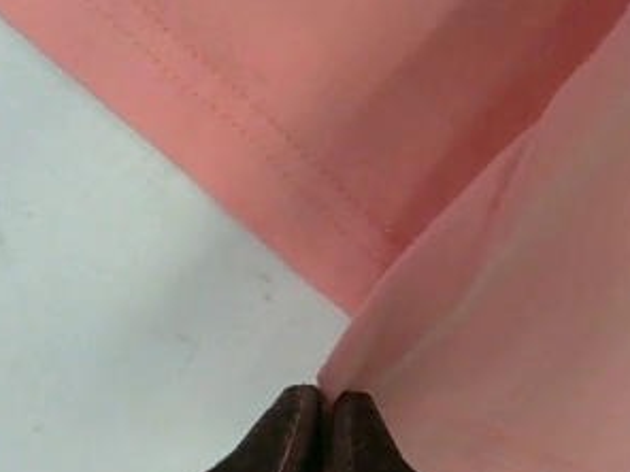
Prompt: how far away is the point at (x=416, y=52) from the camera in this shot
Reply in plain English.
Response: Seen from the camera, the point at (x=416, y=52) lies at a depth of 0.181 m.

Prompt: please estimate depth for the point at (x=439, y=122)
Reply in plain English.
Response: From the lens, the point at (x=439, y=122) is about 0.186 m away.

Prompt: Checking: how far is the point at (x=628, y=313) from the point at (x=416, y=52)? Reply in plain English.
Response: The point at (x=628, y=313) and the point at (x=416, y=52) are 0.078 m apart.

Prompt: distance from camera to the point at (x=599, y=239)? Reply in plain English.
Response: From the look of it, the point at (x=599, y=239) is 0.182 m from the camera.

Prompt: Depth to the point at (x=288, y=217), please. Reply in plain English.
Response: Looking through the camera, the point at (x=288, y=217) is about 0.200 m away.

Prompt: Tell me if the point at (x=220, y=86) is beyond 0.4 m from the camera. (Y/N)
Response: N.

